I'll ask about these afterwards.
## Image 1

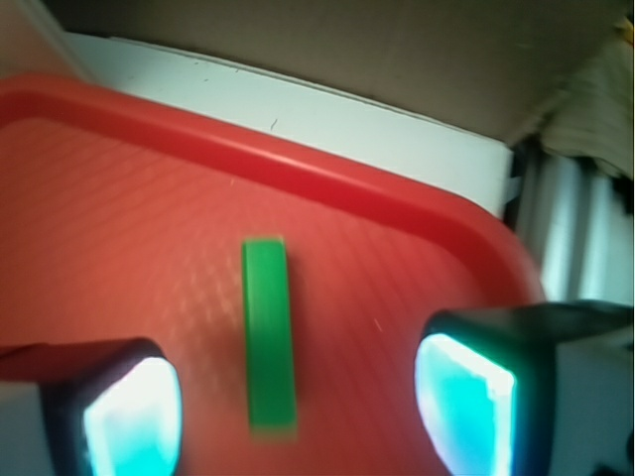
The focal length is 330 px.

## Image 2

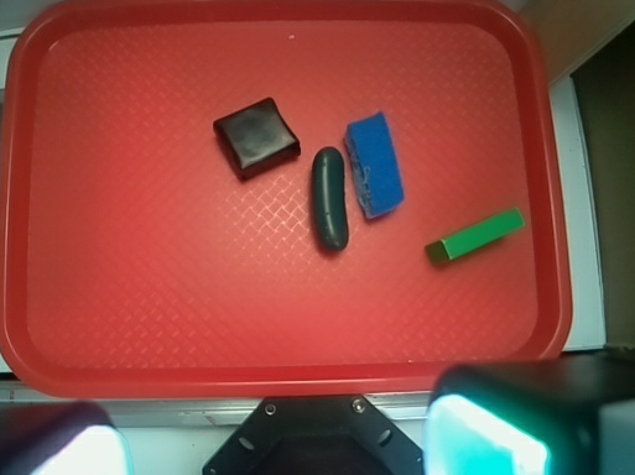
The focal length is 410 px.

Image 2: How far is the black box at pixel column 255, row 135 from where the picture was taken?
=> 28.9 cm.
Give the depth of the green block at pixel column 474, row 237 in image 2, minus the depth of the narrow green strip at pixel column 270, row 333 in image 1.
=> 17.4 cm.
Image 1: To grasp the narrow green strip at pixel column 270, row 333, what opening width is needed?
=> 1.4 cm.
